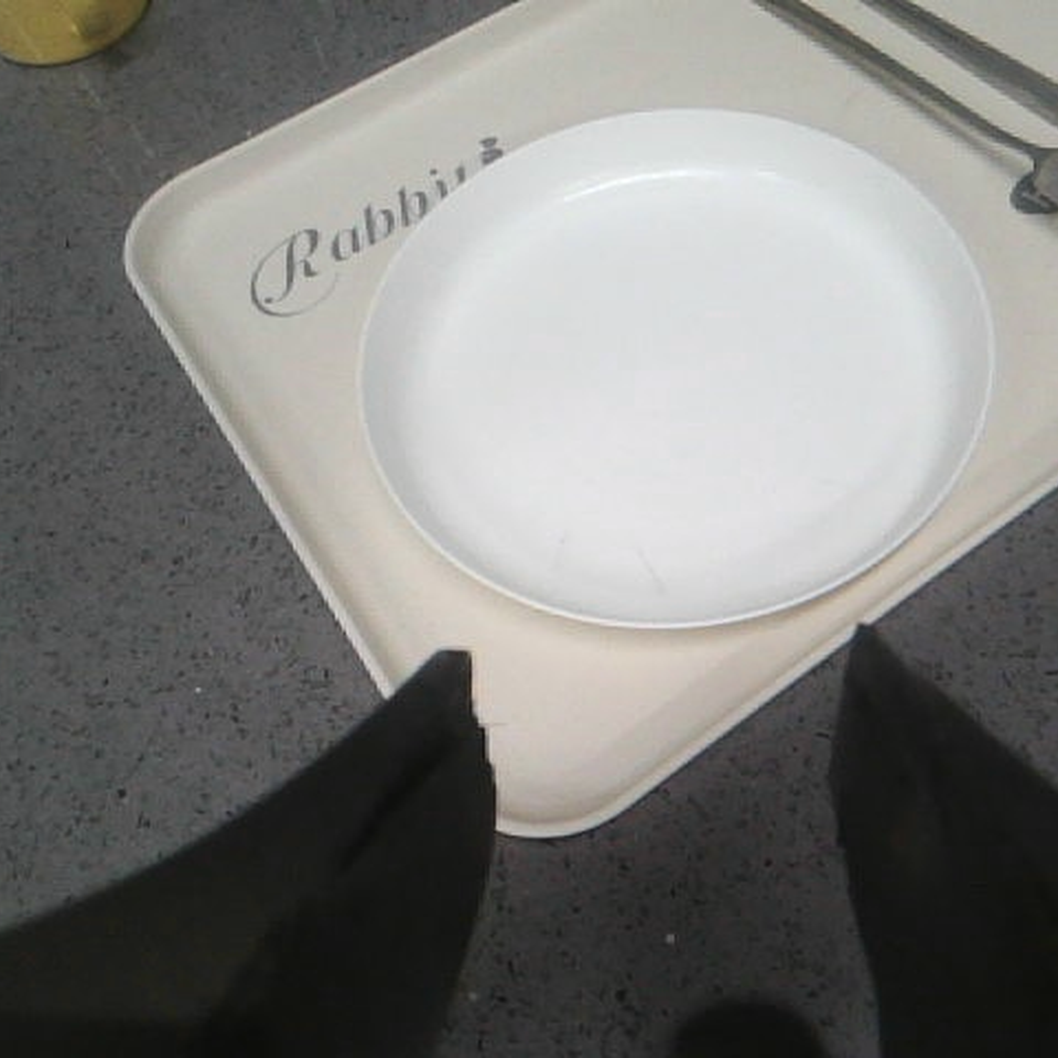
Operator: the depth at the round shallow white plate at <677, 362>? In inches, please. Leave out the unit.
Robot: 13.0
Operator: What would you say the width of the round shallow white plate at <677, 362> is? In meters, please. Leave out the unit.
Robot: 0.182
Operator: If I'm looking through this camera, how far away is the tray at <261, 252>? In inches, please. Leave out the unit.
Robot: 14.5
